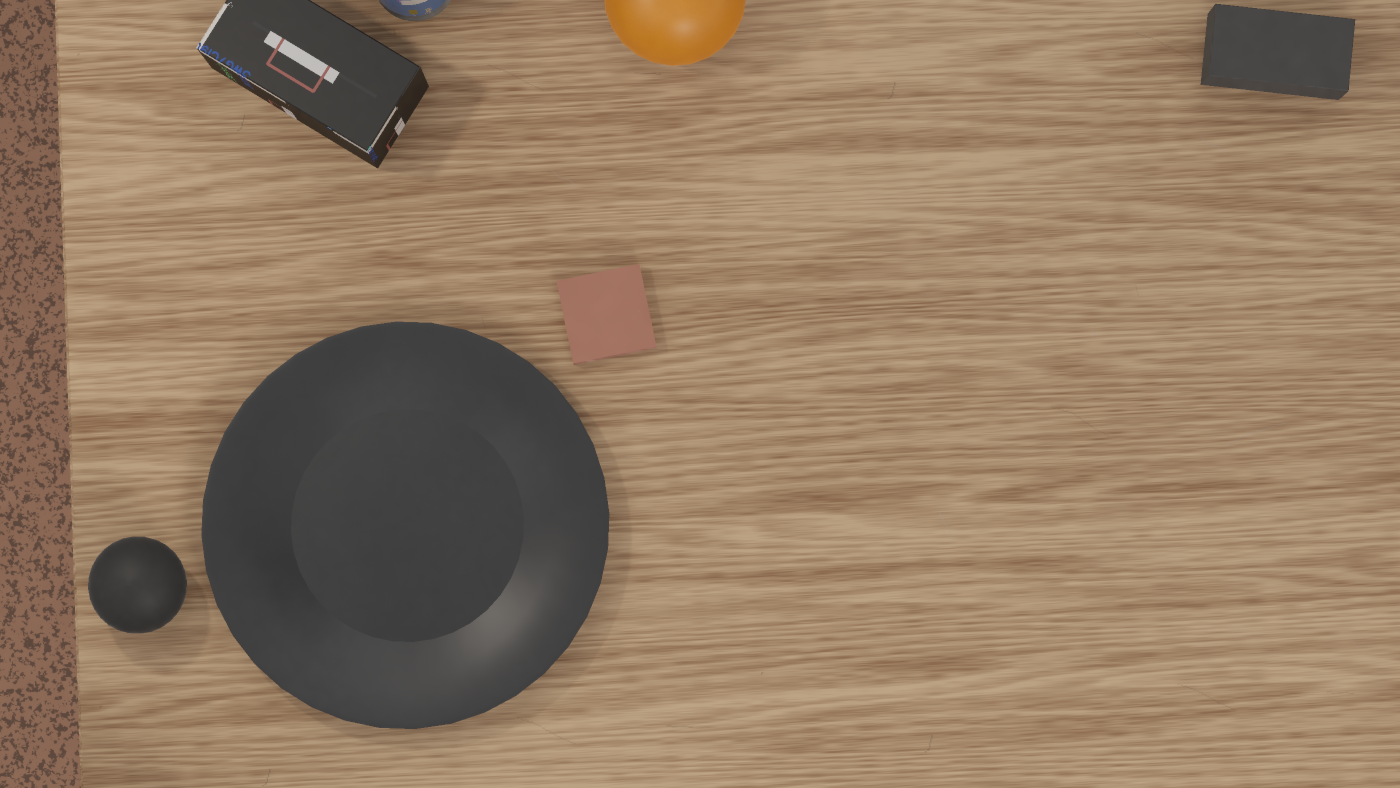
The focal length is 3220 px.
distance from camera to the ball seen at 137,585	6.1 feet
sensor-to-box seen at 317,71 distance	6.1 feet
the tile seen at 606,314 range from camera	6.3 feet
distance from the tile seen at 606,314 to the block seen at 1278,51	1.4 feet
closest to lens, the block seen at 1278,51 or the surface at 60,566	The block seen at 1278,51
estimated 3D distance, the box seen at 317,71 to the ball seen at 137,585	1.0 feet
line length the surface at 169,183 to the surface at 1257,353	2.2 feet
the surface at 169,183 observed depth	6.3 feet
